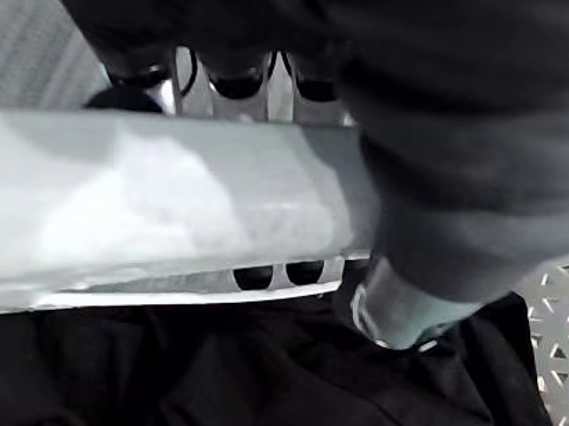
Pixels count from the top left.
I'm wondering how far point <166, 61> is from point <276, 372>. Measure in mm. 108 millimeters
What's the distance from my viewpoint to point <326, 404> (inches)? 5.6 inches
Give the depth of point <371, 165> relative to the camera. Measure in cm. 6.5 centimeters
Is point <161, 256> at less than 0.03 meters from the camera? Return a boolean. False
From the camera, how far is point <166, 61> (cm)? 9.2 centimeters
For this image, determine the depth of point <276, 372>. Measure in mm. 149 millimeters
